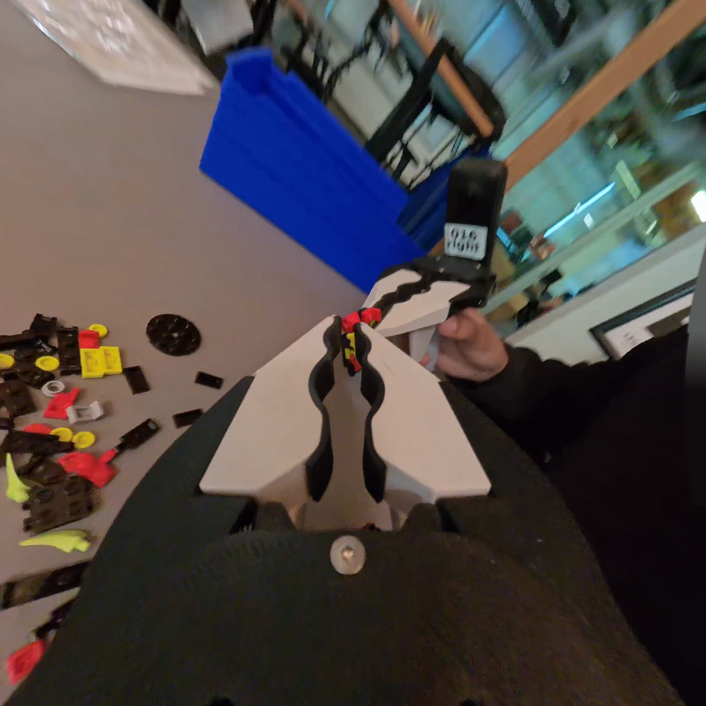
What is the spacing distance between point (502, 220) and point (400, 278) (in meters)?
5.73

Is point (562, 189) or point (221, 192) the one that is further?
point (562, 189)

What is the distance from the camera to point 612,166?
4.18 metres

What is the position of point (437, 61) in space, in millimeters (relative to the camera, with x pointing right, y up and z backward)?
(332, 1152, -1170)

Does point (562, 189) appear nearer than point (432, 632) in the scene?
No

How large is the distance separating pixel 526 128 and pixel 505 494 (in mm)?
5953

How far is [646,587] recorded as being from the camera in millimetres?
176

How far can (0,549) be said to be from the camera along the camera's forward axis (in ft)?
0.35

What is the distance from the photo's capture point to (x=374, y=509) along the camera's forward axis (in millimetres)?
237

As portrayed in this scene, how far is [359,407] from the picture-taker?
0.29m

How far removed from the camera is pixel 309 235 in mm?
370

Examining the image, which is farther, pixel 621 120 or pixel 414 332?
pixel 621 120

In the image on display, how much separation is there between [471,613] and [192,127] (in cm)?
48.5

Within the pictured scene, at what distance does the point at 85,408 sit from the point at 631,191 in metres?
5.90

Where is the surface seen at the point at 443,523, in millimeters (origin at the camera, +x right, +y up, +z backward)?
(19, -35, -61)

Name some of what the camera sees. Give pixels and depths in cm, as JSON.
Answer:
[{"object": "round studded plate", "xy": [174, 335], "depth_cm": 19.6}, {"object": "grey table", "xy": [114, 229], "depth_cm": 21.1}, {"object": "blue bin", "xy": [298, 164], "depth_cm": 30.7}]

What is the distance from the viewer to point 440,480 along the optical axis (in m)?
0.07

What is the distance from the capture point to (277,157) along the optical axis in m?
0.30
